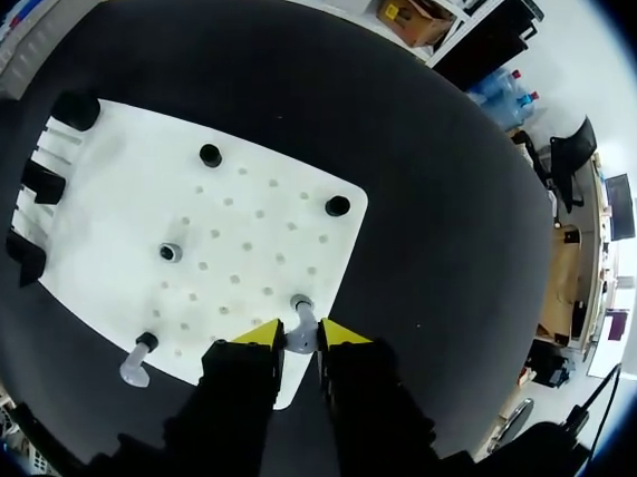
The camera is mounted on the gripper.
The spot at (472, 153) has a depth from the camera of 185mm.
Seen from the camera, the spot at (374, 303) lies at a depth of 151mm.
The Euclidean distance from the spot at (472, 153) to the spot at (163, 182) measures 259mm.
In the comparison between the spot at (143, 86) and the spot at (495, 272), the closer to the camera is the spot at (143, 86).
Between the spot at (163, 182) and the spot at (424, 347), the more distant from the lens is the spot at (424, 347).
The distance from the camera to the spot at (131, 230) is 110mm.
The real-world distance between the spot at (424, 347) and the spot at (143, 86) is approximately 306mm.
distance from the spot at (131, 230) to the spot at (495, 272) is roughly 305mm
